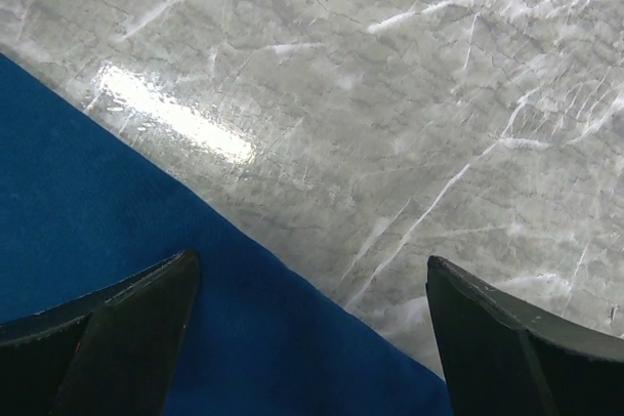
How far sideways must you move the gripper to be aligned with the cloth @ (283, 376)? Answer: Left: 1.2 cm
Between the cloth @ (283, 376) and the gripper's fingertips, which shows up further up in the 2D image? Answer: The gripper's fingertips
